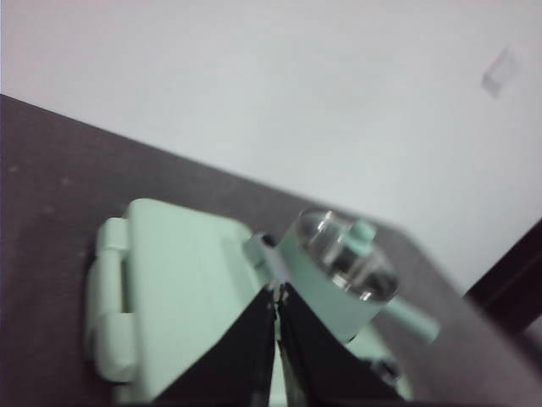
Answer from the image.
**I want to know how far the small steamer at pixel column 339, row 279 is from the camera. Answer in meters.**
0.429 m or so.

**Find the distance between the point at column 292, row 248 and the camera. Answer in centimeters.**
46.7 cm from the camera.

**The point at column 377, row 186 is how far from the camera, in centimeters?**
About 105.3 cm from the camera.

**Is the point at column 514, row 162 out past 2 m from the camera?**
no

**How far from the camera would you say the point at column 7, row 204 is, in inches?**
17.6 in, roughly.

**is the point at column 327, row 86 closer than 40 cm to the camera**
no

